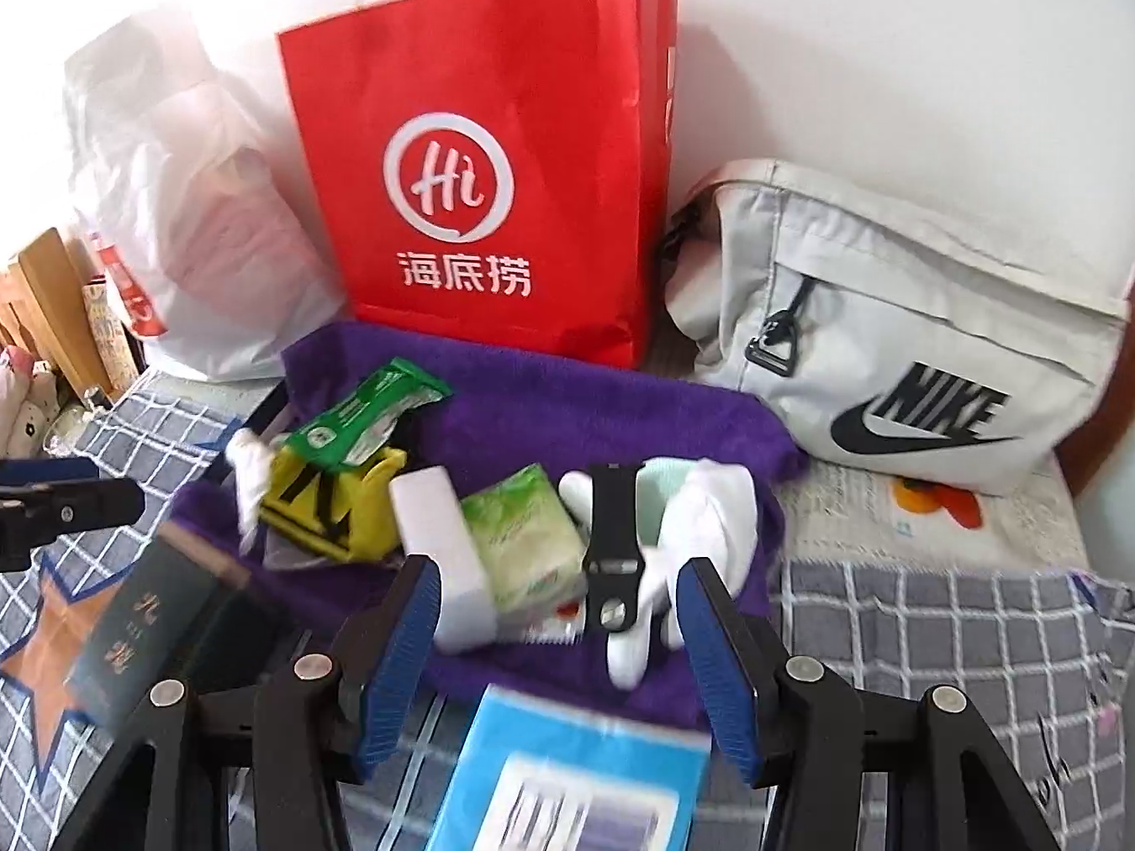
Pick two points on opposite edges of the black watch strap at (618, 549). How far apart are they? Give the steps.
Real span ≈ 2.5 cm
Opposite edges: (587, 549), (641, 549)
Span in pixels = 641 − 587 = 54 px
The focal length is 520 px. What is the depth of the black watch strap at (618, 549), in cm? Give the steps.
Depth = focal length × real span ÷ span in pixels = 520 × 2.5 ÷ 54 = 24.1 cm
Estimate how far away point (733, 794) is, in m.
0.188
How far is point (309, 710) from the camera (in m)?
0.062
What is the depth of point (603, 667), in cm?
23.1
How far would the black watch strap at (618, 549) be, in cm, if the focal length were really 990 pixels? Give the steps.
Depth = focal length × real span ÷ span in pixels = 990 × 2.5 ÷ 54 = 45.8 cm
